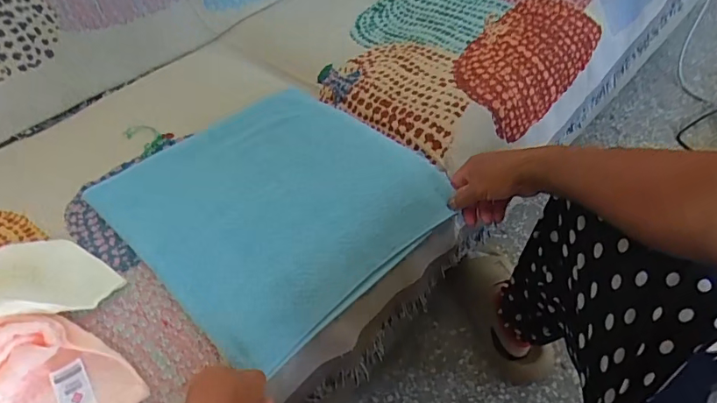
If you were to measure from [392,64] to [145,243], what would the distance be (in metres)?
0.44

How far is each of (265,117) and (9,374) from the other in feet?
1.34

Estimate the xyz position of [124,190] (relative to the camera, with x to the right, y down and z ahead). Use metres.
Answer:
(-0.288, -0.014, 0.604)

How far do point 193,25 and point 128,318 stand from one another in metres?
0.60

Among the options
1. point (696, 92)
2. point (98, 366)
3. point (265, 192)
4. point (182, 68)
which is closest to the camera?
point (98, 366)

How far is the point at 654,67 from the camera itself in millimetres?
1280

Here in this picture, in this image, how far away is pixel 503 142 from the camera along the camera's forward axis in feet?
2.31

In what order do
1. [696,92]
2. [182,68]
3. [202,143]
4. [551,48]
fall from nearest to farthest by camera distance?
1. [202,143]
2. [551,48]
3. [182,68]
4. [696,92]

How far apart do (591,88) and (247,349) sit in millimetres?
717

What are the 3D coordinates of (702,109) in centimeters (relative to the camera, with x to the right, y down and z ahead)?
(84.8, -22.6, 120.8)

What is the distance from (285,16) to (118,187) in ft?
1.73

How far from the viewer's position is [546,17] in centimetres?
77.8

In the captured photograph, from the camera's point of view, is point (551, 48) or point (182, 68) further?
point (182, 68)

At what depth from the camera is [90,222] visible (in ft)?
1.90

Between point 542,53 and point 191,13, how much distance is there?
2.039 ft

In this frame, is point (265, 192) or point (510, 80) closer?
point (265, 192)

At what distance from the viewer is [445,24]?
2.597 ft

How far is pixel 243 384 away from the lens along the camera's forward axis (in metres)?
0.41

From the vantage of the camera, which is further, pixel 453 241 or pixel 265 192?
pixel 453 241

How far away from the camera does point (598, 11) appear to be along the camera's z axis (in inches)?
31.82

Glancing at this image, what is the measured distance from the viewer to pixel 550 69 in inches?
29.37

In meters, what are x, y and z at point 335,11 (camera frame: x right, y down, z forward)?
(-0.047, -0.386, 0.996)

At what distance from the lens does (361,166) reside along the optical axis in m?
0.64
